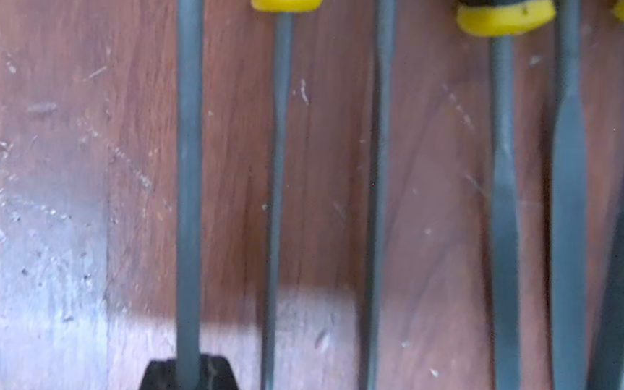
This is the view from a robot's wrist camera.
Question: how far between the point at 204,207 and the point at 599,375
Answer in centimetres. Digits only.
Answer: 9.9

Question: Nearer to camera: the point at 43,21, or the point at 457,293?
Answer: point at 43,21

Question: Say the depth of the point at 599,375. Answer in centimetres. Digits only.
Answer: 14.0

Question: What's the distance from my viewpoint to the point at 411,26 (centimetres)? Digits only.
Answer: 10.7

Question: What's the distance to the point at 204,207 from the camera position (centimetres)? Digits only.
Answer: 11.1

